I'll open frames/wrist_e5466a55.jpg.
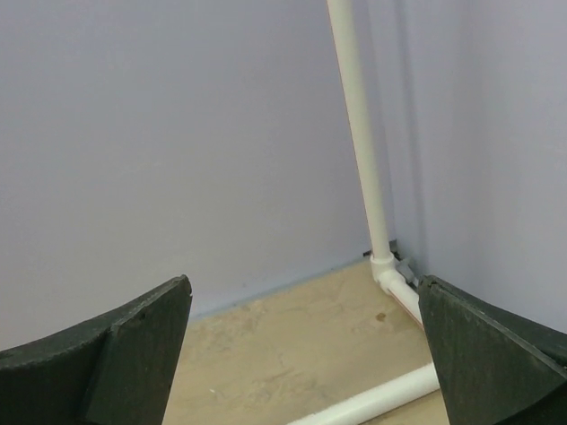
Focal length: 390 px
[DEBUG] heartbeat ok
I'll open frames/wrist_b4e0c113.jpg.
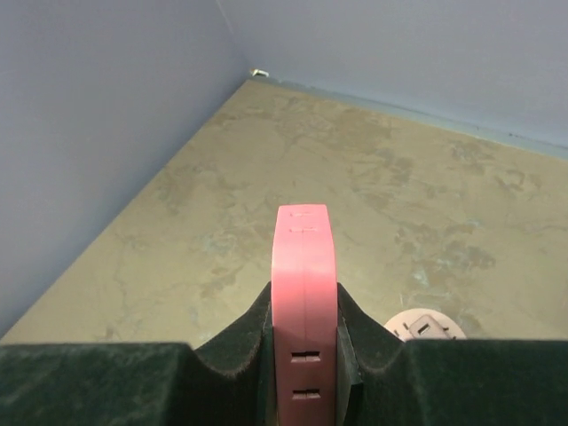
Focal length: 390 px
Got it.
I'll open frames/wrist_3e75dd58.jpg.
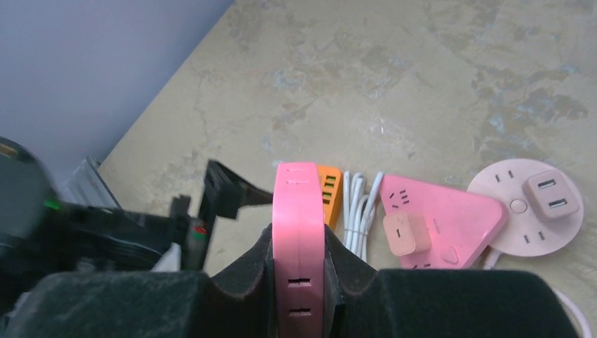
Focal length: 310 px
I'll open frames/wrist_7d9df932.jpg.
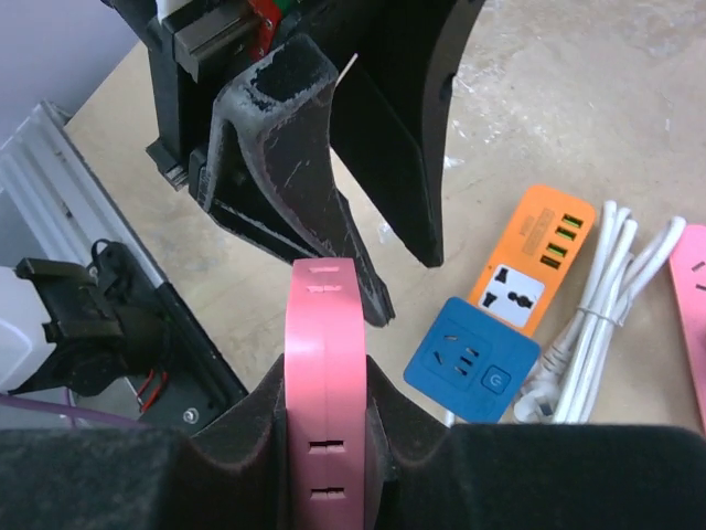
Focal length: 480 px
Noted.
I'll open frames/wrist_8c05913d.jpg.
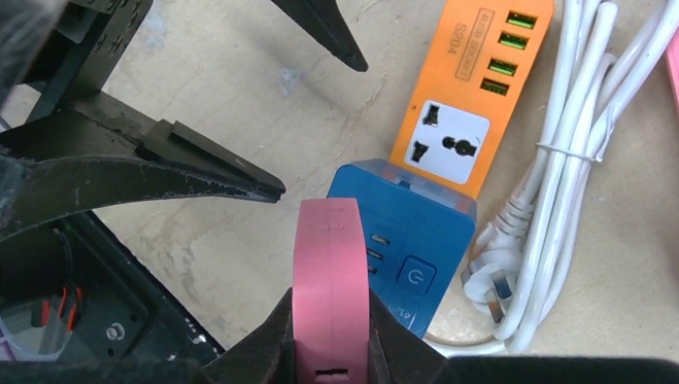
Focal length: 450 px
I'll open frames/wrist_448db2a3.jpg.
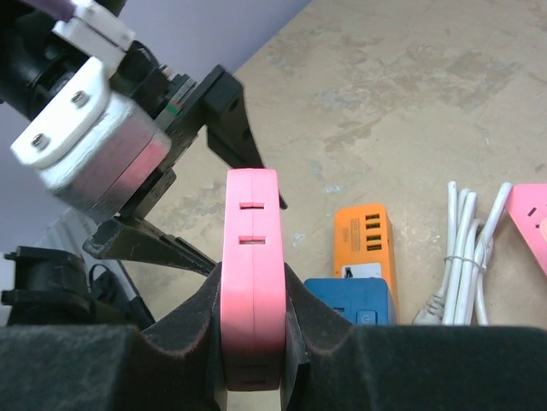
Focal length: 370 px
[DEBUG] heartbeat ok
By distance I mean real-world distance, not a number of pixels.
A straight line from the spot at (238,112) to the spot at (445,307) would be 20.2 centimeters long.
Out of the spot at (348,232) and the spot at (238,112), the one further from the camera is the spot at (348,232).
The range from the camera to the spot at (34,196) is 57.0 centimeters.
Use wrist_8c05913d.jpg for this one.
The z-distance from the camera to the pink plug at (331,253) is 10.2 centimeters.
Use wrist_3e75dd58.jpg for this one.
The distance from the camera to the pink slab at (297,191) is 10.6 centimeters.
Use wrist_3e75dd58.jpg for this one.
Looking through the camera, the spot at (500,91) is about 38.3 centimeters away.
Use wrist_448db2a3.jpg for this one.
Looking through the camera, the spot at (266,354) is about 9.5 centimeters away.
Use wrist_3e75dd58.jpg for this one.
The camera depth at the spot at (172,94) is 59.7 centimeters.
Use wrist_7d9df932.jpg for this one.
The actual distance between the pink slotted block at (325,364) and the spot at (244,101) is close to 5.2 centimeters.
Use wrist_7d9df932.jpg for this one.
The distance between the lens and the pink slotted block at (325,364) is 9.6 centimeters.
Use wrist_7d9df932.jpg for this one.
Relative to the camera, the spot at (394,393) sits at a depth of 9.9 centimeters.
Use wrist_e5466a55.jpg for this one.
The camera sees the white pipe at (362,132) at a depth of 44.6 centimeters.
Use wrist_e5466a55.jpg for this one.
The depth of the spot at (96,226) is 55.0 centimeters.
